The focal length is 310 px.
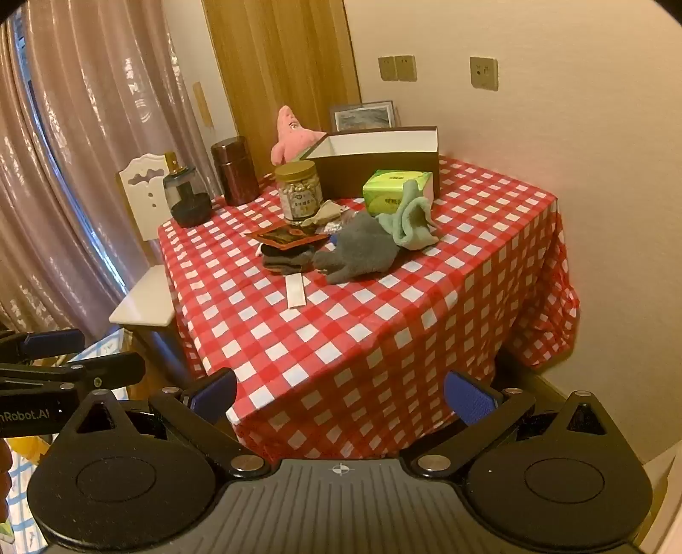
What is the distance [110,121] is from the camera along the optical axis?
1173mm

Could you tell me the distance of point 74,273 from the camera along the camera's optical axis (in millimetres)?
1424

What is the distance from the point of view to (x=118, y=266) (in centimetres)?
160.1

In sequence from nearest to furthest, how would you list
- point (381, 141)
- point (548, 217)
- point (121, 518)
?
point (121, 518)
point (548, 217)
point (381, 141)

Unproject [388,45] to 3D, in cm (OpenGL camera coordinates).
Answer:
(16.4, 82.9, -81.2)

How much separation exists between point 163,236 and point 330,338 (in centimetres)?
68.9

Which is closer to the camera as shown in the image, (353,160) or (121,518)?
(121,518)

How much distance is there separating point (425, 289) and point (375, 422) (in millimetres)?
265

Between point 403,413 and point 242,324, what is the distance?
1.167 ft

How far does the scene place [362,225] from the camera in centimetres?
60.0

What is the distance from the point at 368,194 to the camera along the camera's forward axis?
0.654 m

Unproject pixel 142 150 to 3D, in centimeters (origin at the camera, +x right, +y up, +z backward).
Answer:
(-109.7, 80.6, -139.1)

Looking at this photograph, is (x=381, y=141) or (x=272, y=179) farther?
(x=272, y=179)

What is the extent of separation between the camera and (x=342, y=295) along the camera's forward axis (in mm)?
520

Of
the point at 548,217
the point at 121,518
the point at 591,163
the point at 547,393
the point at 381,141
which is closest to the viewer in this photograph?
the point at 121,518

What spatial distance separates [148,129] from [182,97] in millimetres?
252

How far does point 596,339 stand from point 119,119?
226.7 cm

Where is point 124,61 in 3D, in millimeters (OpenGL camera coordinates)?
(-1125, 1225, -1032)

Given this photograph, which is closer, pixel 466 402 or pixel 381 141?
pixel 466 402

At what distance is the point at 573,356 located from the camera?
80.9 centimetres

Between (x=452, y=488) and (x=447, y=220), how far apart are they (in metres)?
0.653

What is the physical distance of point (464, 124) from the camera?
788 millimetres

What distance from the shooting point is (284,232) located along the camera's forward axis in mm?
642
